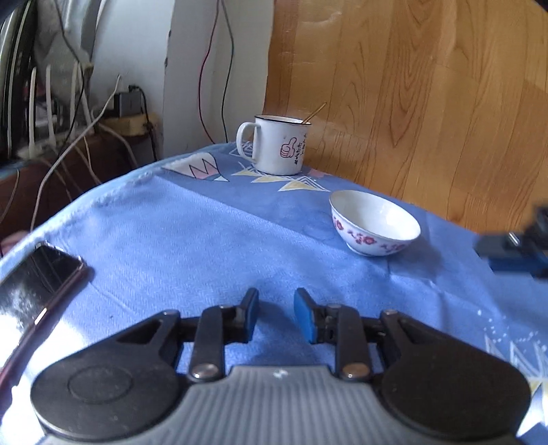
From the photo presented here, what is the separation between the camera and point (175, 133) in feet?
1.597

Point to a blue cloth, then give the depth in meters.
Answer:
(206, 232), 0.220 meters

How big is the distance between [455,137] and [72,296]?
1.795 ft

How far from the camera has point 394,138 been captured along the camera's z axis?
1.329ft

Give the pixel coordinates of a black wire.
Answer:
[232,48]

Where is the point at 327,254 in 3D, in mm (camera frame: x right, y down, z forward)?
(41, 19, 218)

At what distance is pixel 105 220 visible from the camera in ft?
0.689

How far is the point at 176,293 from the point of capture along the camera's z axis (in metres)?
0.160

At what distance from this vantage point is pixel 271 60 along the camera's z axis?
43.3 cm

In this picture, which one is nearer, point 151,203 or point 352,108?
point 151,203

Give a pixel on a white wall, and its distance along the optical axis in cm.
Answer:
(192, 68), 44.0 cm

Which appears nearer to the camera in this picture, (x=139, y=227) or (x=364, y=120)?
(x=139, y=227)

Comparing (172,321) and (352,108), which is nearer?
(172,321)

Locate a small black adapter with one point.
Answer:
(128, 102)

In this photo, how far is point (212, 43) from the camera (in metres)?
0.438

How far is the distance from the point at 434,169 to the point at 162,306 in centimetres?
45.8

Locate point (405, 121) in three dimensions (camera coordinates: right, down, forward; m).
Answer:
(0.221, -0.199, 0.382)

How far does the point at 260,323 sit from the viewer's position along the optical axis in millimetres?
149

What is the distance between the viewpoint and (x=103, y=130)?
38.1 centimetres

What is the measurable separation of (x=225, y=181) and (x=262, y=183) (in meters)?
0.049

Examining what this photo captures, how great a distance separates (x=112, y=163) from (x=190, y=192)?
0.914 ft
